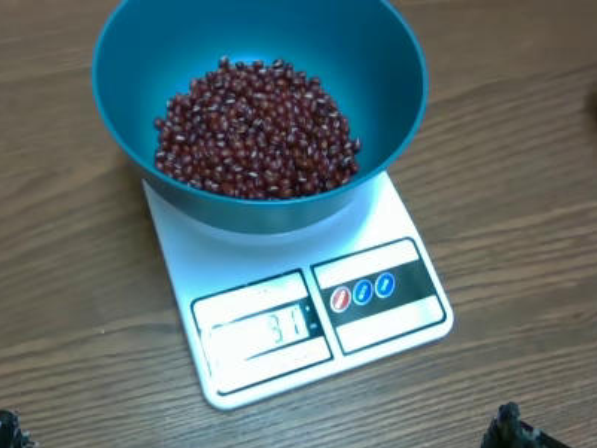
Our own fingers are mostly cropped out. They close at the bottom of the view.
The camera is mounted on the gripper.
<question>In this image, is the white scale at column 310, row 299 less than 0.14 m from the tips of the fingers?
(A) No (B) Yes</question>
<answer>A</answer>
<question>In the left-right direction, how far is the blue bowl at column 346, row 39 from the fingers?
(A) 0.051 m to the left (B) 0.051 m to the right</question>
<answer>B</answer>
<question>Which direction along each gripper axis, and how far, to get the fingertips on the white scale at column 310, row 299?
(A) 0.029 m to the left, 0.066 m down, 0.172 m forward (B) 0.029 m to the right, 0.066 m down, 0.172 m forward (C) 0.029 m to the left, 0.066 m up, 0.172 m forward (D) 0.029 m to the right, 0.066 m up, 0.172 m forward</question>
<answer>B</answer>
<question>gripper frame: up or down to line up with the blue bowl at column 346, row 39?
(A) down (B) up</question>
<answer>B</answer>
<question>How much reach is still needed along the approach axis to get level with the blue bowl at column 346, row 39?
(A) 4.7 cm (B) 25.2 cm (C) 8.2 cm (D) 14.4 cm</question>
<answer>B</answer>
